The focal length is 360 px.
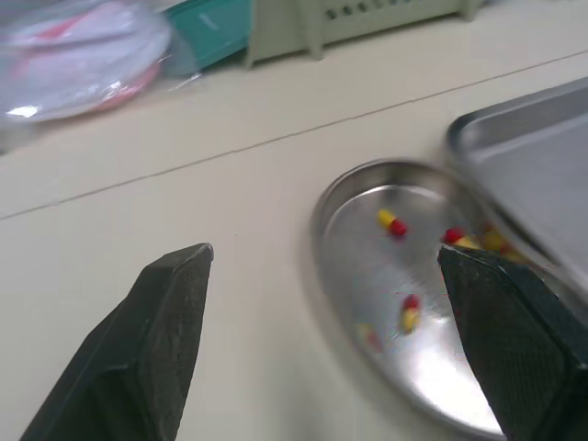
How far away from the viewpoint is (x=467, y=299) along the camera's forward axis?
0.284ft

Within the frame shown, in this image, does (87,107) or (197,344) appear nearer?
(197,344)

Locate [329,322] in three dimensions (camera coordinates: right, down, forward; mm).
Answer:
(19, 56, 204)

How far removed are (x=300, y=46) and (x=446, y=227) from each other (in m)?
0.278

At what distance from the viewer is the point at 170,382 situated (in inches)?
2.64

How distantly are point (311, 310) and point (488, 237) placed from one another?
0.388ft

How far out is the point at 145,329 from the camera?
0.060 metres

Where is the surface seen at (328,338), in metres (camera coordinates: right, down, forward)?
(0.018, 0.064, 0.198)

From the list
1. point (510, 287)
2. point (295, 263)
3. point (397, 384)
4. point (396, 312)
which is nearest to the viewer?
point (510, 287)

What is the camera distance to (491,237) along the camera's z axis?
22.0cm

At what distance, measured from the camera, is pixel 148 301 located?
2.61 inches

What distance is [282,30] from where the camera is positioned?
1.250 feet

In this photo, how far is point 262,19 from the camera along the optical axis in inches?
14.57

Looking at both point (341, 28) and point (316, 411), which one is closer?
point (316, 411)

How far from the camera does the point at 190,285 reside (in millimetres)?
82

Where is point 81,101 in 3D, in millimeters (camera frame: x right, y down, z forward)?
(-211, -119, 351)

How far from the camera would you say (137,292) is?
69 millimetres

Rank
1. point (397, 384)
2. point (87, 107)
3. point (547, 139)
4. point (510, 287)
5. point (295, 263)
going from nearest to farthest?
point (510, 287) → point (397, 384) → point (295, 263) → point (547, 139) → point (87, 107)

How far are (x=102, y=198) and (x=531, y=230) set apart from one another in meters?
0.310

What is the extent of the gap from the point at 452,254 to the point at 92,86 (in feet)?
1.267

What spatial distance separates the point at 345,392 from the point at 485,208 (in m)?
0.143

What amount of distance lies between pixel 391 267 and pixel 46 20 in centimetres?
52.5
